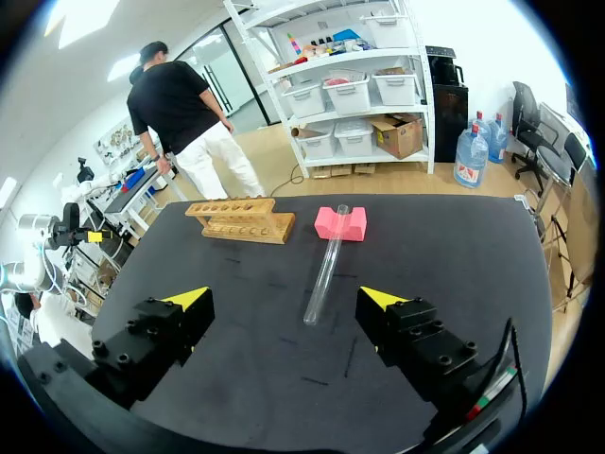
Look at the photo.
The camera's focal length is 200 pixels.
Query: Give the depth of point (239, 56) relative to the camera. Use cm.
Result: Around 248.9cm.
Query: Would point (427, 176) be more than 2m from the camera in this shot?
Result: no
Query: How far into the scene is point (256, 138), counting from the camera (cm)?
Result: I'd estimate 321.1cm.
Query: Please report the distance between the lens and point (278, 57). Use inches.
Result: Close to 52.8in.
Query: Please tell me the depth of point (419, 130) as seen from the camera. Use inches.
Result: Close to 46.4in.
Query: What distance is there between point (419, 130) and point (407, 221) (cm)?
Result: I get 135.9cm.
